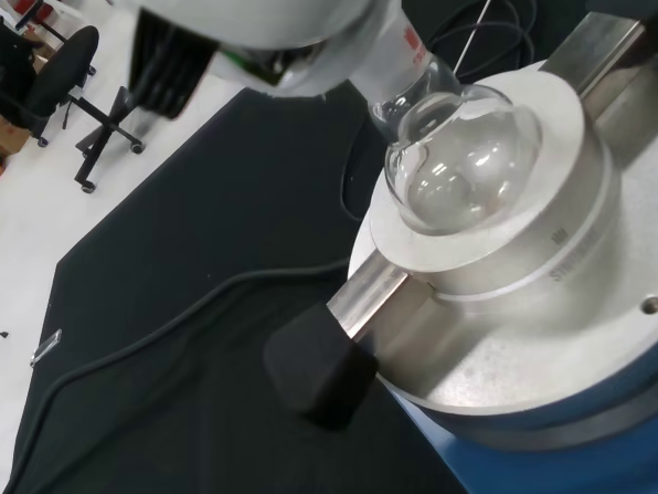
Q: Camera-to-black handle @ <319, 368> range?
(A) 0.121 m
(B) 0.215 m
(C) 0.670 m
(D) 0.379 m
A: B
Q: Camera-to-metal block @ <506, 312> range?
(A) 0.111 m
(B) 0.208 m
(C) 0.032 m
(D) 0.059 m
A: B
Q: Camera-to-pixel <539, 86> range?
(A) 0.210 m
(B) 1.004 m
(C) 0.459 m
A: A
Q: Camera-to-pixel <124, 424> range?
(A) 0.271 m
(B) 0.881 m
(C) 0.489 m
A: C
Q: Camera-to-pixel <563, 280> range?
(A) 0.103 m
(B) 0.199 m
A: B
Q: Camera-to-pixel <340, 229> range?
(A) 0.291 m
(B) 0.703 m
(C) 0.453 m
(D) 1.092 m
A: C
